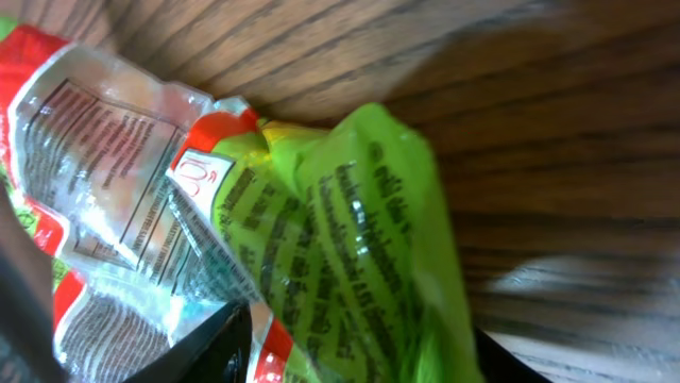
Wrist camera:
Question: what move, relative to the hand itself, reaches the packet at <317, 200>
In cm, please. Roughly is fine.
Answer: left: 0 centimetres; up: 4 centimetres; back: 0 centimetres

